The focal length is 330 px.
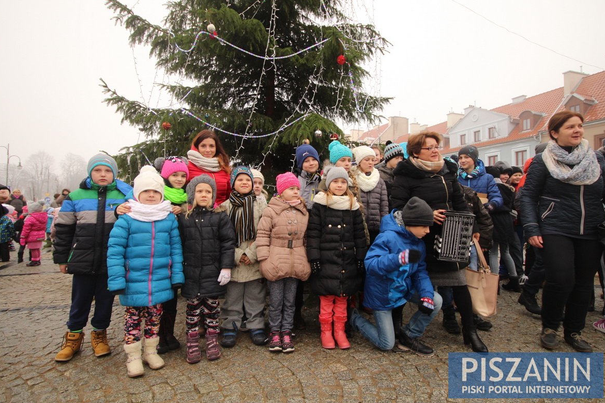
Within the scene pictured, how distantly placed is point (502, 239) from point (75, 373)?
241 inches

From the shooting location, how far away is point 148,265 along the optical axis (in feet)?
10.6

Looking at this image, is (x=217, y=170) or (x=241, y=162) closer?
(x=217, y=170)

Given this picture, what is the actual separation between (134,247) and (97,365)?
126cm

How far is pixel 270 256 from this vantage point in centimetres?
368

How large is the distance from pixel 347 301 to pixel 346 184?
4.91 ft

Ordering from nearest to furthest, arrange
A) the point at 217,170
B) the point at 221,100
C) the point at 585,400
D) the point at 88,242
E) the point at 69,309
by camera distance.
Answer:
1. the point at 585,400
2. the point at 88,242
3. the point at 217,170
4. the point at 69,309
5. the point at 221,100

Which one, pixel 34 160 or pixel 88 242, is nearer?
pixel 88 242

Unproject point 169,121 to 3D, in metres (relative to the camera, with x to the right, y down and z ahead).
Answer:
(-2.03, -1.23, 5.08)

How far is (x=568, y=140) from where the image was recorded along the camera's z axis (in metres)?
3.41

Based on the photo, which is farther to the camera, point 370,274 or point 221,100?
point 221,100

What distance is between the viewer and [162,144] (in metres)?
5.61

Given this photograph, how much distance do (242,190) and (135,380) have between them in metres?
2.13

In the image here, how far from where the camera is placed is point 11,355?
3541mm

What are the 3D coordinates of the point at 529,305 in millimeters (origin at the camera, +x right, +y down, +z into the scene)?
(3052, 1399, 4429)

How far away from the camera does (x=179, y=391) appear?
2.81 m

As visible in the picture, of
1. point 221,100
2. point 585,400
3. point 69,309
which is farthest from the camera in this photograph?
point 221,100

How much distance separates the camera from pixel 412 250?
2.96 m

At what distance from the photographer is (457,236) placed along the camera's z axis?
125 inches

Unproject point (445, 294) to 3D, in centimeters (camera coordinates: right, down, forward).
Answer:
(175, 114, 402)

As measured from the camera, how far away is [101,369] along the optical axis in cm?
320

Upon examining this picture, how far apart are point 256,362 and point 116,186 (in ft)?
7.86

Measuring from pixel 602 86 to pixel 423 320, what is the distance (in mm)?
31378
